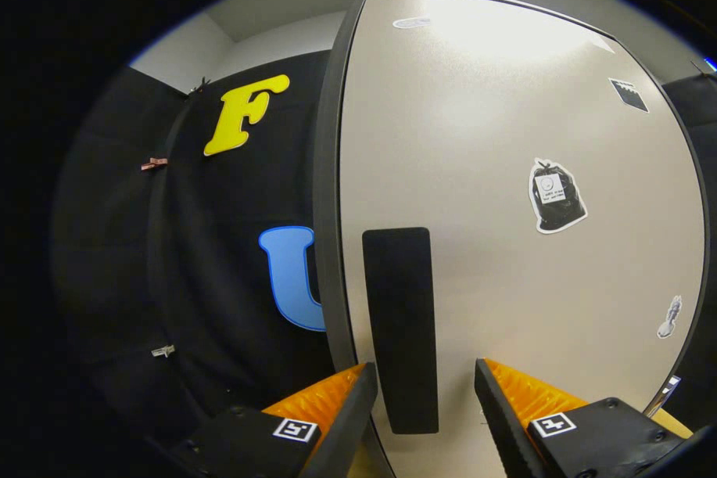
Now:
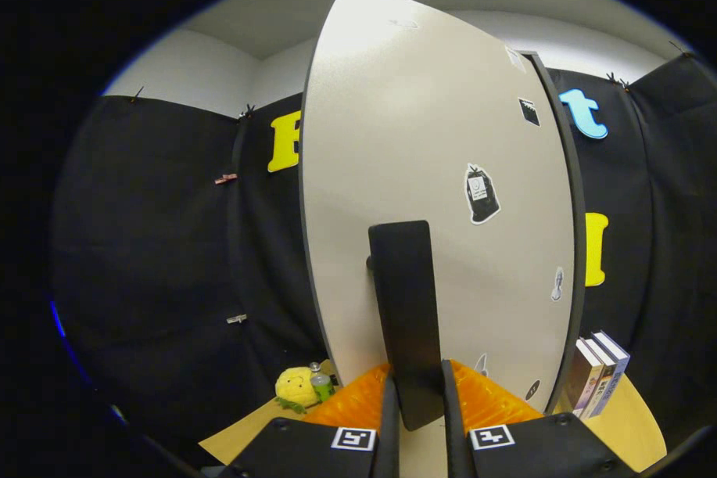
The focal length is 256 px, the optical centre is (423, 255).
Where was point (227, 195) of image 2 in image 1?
[151, 186]
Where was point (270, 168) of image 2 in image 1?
[207, 151]
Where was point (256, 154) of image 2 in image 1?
[196, 134]
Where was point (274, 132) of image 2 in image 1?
[222, 107]
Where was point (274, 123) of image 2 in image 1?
[225, 95]
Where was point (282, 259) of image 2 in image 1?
[210, 273]
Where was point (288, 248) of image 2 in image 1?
[217, 258]
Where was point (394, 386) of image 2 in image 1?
on the gripper
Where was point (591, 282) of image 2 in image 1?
hidden
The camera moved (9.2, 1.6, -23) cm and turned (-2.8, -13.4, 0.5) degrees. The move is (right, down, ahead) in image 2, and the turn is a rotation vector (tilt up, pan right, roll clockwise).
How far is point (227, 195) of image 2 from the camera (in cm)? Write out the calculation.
Same point in image 1: (151, 186)
Lens distortion: too large to triangulate
Estimated depth: about 82.7 cm
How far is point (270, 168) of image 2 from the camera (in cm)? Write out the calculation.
Same point in image 1: (207, 151)
Lens distortion: too large to triangulate
Estimated depth: about 87.5 cm
